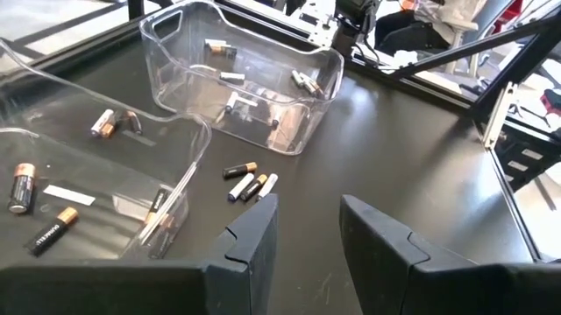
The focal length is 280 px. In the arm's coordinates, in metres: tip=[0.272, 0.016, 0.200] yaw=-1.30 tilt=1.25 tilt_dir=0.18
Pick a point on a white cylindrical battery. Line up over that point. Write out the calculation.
White cylindrical battery: at (237, 191)
Going straight down, the gripper lands: below the image
Offset right in the image ≈ -0.023 m
Offset up in the image ≈ 0.162 m
Image right, in the arm's axes = (cos(yaw), sin(yaw)) = (cos(-1.30), sin(-1.30)) = (0.267, -0.964)
Image up, in the arm's axes = (-sin(yaw), cos(yaw)) = (0.964, 0.267)
Move = offset right * image right + offset up * image up = -0.023 * (0.267, -0.964) + 0.162 * (0.964, 0.267) = (0.150, 0.065) m
Goal = tip + move = (0.272, 0.016) + (0.150, 0.065) = (0.422, 0.081) m
Length of the move = sqrt(0.150^2 + 0.065^2) = 0.163 m
Lined up before moving (within 0.02 m)? 0.163 >= 0.02, so no
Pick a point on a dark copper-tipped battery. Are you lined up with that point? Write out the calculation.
Dark copper-tipped battery: at (24, 174)
Going straight down, the gripper lands: below the image
Offset right in the image ≈ -0.222 m
Offset up in the image ≈ 0.122 m
Image right, in the arm's axes = (cos(yaw), sin(yaw)) = (cos(-1.30), sin(-1.30)) = (0.267, -0.964)
Image up, in the arm's axes = (-sin(yaw), cos(yaw)) = (0.964, 0.267)
Move = offset right * image right + offset up * image up = -0.222 * (0.267, -0.964) + 0.122 * (0.964, 0.267) = (0.058, 0.247) m
Goal = tip + move = (0.272, 0.016) + (0.058, 0.247) = (0.330, 0.263) m
Length of the move = sqrt(0.058^2 + 0.247^2) = 0.254 m
Lined up (within 0.02 m)? 0.254 >= 0.02, so no
